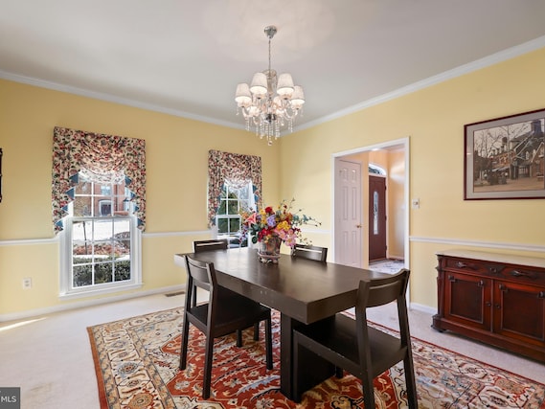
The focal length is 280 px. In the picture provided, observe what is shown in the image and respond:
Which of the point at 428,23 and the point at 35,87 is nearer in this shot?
the point at 428,23

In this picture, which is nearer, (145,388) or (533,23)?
(145,388)

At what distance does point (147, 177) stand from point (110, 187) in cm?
51

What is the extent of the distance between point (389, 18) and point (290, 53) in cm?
89

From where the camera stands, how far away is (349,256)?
196 inches

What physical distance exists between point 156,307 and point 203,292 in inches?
31.7

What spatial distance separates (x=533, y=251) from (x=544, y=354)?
0.91 metres

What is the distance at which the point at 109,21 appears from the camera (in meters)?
2.26

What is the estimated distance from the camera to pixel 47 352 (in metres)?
2.38

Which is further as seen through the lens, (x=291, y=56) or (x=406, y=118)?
(x=406, y=118)

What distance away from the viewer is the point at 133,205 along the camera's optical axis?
3.90 metres

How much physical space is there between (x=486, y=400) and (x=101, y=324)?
3443 millimetres

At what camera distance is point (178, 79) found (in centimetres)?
329

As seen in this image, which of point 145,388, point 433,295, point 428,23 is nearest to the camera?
point 145,388

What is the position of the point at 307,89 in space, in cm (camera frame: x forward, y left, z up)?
(362, -45, 148)

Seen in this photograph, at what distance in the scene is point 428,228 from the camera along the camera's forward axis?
348 centimetres

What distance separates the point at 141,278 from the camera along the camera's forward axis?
3.96 metres

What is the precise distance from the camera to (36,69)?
117 inches

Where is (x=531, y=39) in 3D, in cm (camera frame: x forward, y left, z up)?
(269, -238, 152)

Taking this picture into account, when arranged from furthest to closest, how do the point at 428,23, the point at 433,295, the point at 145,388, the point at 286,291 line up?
the point at 433,295 > the point at 428,23 > the point at 145,388 > the point at 286,291

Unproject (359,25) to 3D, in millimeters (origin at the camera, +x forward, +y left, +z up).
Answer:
(2387, -728, 1506)

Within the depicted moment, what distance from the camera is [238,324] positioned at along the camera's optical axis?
199cm

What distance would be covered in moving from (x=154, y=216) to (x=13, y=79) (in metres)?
2.26
